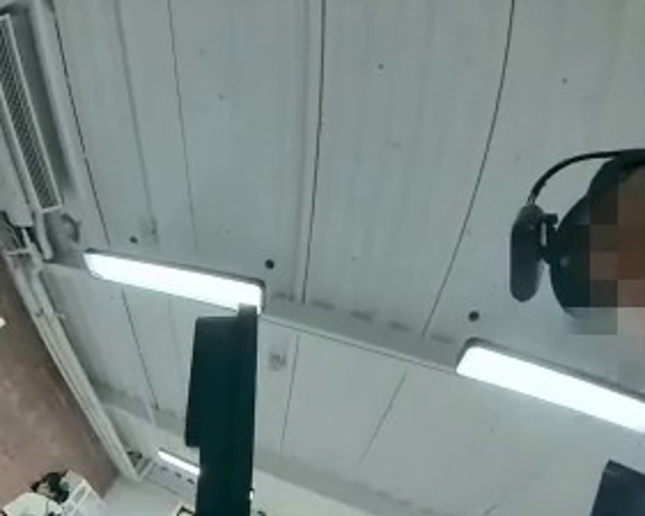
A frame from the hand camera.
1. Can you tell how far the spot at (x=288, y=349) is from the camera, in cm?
245.3 cm
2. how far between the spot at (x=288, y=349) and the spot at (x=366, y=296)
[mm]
742 mm
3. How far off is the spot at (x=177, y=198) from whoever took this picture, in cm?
211.0 cm
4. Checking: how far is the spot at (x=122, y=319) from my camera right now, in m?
2.841 m
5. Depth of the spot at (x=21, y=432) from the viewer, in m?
2.407 m
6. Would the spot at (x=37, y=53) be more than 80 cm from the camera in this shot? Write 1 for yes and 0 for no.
1
